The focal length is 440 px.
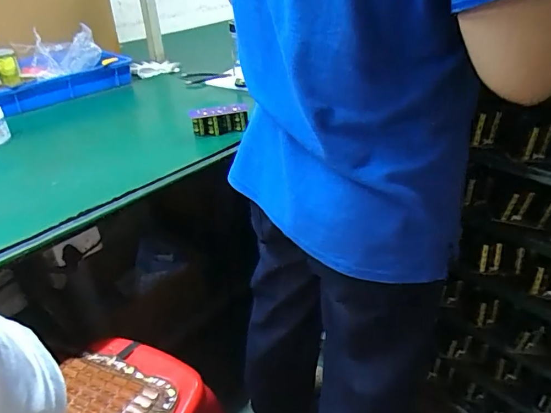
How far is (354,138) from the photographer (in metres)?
0.485

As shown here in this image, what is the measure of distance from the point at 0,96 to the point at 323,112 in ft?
3.801

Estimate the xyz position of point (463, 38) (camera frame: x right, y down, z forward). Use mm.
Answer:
(175, -157, 400)

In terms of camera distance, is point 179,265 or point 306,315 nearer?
point 306,315

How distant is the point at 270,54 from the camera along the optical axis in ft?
1.694

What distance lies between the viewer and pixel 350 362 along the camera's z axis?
746 mm

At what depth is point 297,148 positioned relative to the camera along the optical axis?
546 mm

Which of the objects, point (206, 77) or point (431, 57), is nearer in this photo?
point (431, 57)

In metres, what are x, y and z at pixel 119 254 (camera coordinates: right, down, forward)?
(-0.496, 0.154, 1.406)

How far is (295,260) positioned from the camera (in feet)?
2.468

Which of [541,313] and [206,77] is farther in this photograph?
[206,77]

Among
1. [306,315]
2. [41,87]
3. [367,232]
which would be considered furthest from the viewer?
[41,87]

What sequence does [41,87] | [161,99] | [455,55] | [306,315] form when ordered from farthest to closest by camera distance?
[161,99]
[41,87]
[306,315]
[455,55]

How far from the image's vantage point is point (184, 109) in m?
1.488

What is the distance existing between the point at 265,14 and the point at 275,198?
0.244 metres

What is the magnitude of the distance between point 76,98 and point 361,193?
46.32 inches

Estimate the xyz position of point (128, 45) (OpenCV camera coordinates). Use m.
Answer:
(-0.676, -0.739, 2.030)

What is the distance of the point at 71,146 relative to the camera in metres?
1.212

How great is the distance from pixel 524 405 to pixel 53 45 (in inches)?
64.33

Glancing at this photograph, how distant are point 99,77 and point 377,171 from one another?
1.213 metres

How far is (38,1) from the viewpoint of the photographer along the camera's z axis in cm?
150.9

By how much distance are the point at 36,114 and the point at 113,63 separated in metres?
0.314

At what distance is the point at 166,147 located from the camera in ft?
4.270
